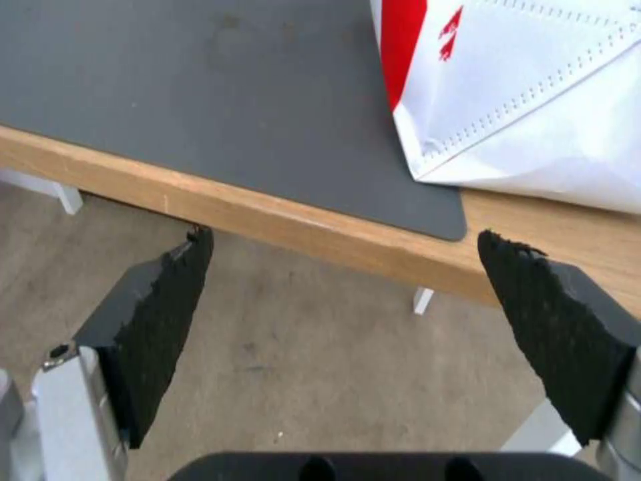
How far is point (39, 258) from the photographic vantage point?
1008mm

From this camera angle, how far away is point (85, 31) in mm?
311

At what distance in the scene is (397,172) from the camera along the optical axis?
0.236 meters

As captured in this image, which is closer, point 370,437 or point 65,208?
point 370,437

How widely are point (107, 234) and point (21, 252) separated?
0.234m

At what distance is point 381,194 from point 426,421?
859mm

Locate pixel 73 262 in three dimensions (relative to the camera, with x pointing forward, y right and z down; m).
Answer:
(1.019, -0.794, 0.045)

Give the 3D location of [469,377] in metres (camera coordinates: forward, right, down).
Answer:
(1.032, 0.455, 0.318)

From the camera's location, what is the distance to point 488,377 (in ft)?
3.432

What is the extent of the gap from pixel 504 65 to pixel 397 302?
1.001m

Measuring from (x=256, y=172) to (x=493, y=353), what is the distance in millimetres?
1112

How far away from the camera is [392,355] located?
3.390ft

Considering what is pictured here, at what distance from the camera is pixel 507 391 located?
102.7 centimetres

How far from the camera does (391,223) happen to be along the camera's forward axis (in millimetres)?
208

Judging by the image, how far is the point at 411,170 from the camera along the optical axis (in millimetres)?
228

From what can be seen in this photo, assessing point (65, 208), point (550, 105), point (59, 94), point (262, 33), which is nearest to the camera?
point (550, 105)

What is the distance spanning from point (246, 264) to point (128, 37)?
843 millimetres

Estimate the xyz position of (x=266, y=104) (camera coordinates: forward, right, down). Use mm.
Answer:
(269, -48, -86)

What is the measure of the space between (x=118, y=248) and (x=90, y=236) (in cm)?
10.5

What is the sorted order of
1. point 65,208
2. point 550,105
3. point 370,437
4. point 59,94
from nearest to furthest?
point 550,105, point 59,94, point 370,437, point 65,208

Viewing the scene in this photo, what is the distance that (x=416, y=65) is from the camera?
21.0cm

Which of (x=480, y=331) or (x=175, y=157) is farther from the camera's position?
(x=480, y=331)
